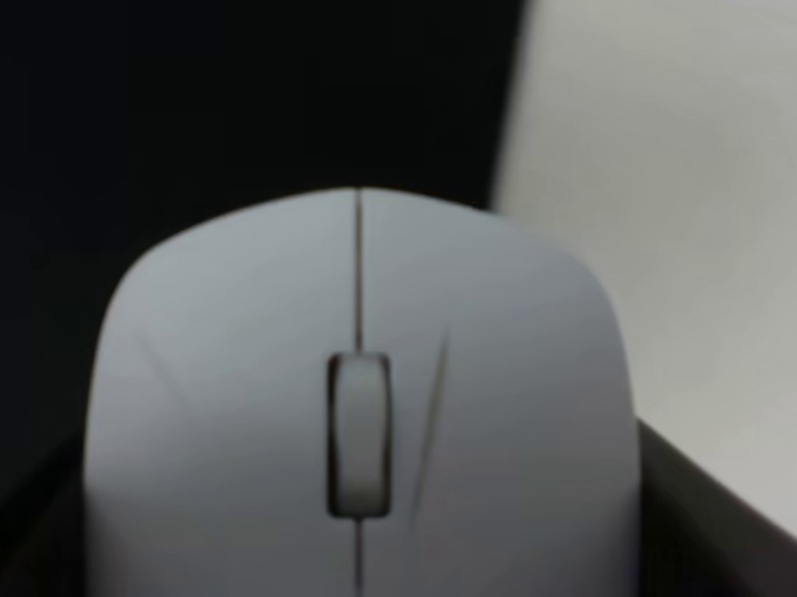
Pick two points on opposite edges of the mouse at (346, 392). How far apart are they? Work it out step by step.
Actual span ≈ 5.7 cm
Edges: (91, 392), (630, 392)
Span in pixels = 630 - 91 = 539 px
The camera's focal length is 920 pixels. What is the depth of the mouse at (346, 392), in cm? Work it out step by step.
Depth = focal length × actual span / span in pixels = 920 × 5.7 / 539 = 9.7 cm
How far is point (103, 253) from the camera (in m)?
0.182
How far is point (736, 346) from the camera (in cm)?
18.2
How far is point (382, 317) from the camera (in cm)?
9.7
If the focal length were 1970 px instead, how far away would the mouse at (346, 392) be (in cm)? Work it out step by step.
Depth = focal length × actual span / span in pixels = 1970 × 5.7 / 539 = 20.8 cm
